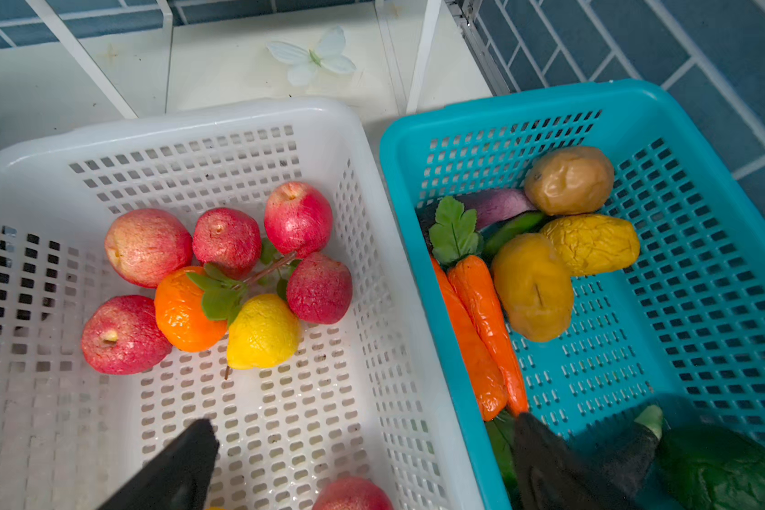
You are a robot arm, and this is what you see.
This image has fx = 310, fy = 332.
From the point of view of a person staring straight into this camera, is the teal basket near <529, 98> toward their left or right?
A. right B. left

B

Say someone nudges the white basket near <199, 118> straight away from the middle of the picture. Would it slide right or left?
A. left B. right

A

